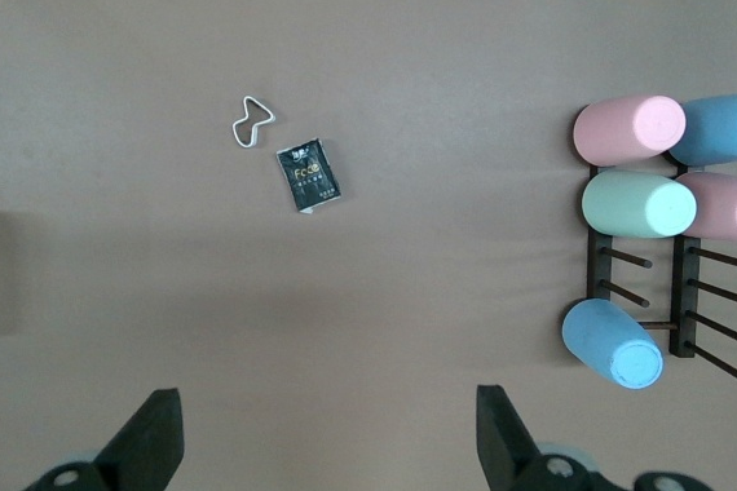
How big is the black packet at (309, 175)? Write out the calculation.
Actual size ≈ 7.3 cm
Edge pixels: (297, 146), (321, 204)
Apparent size = √((321 − 297)² + (204 − 146)²) = 63 px
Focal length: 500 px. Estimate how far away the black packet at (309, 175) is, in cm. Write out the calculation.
Distance = focal length × actual size ÷ apparent size = 500 × 7.3 ÷ 63 = 57.9 cm
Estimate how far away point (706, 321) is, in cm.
58.0
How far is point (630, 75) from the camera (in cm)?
58.9
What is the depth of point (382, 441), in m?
0.633
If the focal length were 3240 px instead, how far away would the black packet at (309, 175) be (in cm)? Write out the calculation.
Distance = focal length × actual size ÷ apparent size = 3240 × 7.3 ÷ 63 = 375.4 cm
